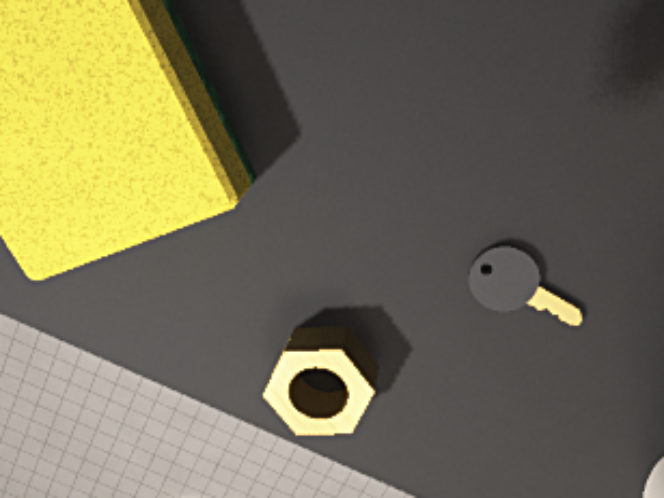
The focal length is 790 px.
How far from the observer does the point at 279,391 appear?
265 mm

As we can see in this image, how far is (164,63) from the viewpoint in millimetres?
223

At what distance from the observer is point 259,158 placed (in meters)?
0.254

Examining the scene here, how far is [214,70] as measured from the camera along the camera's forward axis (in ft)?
0.808

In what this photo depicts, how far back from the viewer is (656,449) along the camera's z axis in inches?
10.69

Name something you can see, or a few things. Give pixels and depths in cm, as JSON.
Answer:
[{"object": "key", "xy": [516, 283], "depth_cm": 25.3}, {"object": "nut", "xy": [317, 404], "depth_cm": 27.6}, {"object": "sponge", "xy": [35, 35], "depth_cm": 22.4}]

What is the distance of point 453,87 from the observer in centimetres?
23.6

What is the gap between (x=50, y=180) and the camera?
24.0cm
